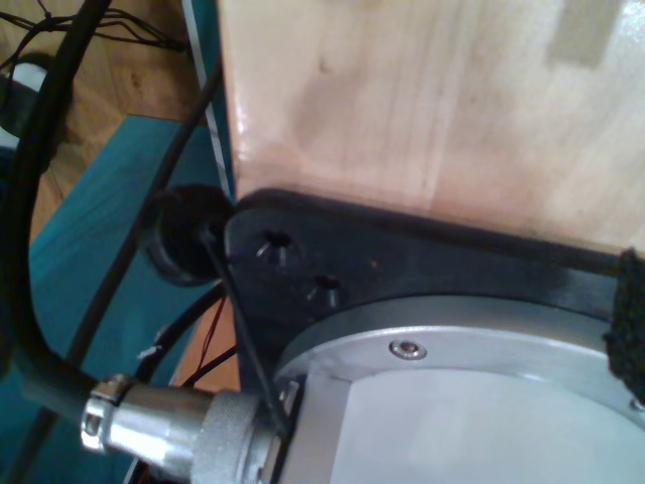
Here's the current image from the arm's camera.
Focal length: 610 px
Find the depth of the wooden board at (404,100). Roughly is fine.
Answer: 108 millimetres
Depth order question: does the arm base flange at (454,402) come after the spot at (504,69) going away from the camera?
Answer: yes
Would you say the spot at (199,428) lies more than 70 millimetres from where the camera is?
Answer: yes
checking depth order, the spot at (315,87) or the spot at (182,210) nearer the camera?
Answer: the spot at (315,87)
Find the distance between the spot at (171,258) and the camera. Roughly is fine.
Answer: 145 millimetres
